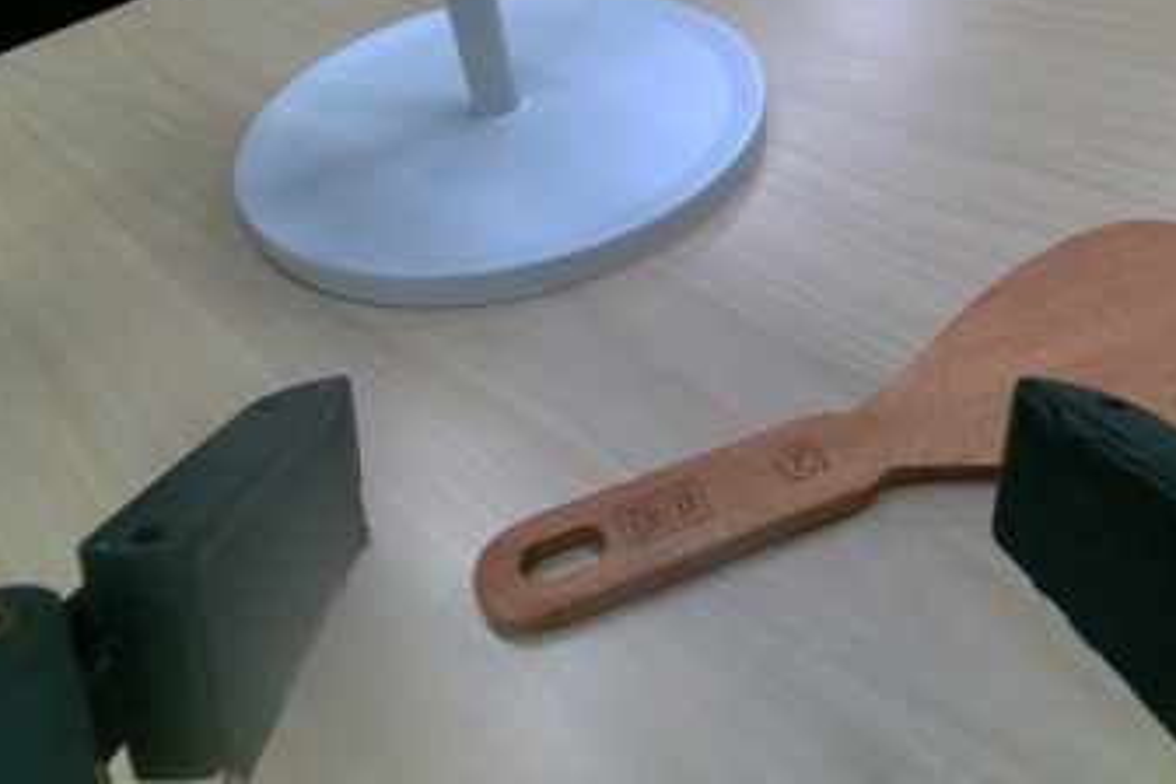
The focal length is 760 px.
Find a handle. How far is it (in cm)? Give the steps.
Position in the image: (687, 516)
Opposite edges: (481, 595), (871, 448)
Size in pixels = √((871 − 481)² + (595 − 448)²) = 417 px
True size ≈ 9.3 cm
Depth = focal length × true size ÷ size in pixels = 760 × 9.3 ÷ 417 = 16.9 cm
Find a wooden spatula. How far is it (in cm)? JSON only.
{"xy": [1149, 313], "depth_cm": 19.2}
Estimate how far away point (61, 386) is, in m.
0.233
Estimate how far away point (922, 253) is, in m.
0.226
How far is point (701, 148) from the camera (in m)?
0.259
